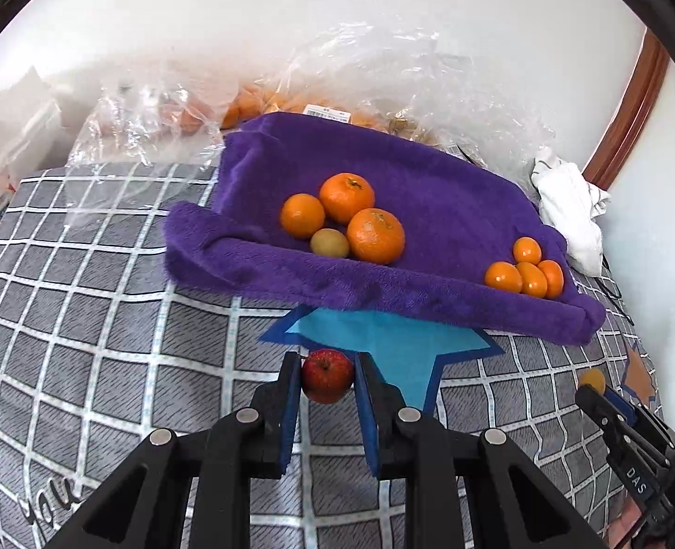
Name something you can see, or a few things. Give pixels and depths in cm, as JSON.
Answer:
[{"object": "small green-brown fruit", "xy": [329, 243], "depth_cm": 18.5}, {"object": "purple towel", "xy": [424, 207], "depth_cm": 27.7}, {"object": "small red apple", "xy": [327, 376], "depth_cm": 10.5}]

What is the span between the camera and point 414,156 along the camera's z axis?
307 mm

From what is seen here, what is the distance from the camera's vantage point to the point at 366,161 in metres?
0.299

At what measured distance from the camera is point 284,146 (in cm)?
24.9

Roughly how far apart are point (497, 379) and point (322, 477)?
0.465ft

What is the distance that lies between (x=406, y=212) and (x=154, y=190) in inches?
9.09

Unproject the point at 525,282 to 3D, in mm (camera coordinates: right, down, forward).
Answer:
(174, 6, 224)

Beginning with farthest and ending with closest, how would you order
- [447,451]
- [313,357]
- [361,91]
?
[361,91], [313,357], [447,451]

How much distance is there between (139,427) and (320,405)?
99mm

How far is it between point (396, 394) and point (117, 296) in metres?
0.175

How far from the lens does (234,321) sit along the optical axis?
161 mm

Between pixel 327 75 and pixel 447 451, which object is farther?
pixel 327 75

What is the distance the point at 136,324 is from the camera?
0.139 metres

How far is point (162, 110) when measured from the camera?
218 mm

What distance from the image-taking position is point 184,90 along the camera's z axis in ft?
0.749

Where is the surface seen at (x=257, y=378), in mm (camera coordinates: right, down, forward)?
(-43, 56, 143)

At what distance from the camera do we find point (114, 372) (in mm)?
118

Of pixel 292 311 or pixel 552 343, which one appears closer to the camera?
pixel 292 311
